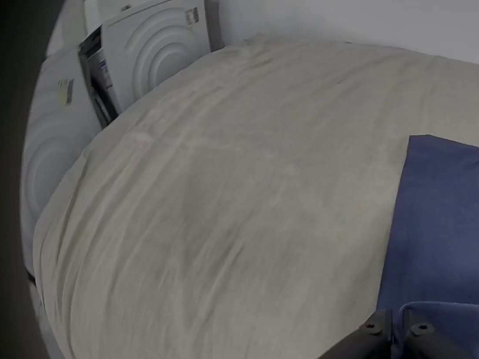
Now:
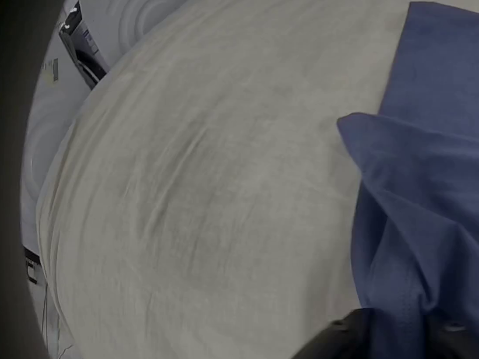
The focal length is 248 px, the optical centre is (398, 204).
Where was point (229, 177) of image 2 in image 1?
[272, 294]
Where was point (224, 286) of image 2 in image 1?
out of view
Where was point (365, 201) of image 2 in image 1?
hidden
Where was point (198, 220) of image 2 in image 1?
[248, 325]
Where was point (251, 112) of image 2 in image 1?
[283, 237]
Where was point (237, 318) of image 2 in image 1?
out of view
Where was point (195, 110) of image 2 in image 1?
[229, 219]
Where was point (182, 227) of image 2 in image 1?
[233, 328]
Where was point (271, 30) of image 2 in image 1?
[289, 141]
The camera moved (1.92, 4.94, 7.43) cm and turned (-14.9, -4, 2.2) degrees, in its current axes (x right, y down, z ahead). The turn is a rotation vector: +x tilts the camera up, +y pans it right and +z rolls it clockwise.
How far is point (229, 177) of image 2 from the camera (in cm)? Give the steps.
In image 1: (272, 294)
Lens distortion: too large to triangulate
Estimated depth ≈ 14.4 cm
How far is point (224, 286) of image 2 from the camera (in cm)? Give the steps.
In image 1: out of view, so can't triangulate
Estimated depth ≈ 11.3 cm
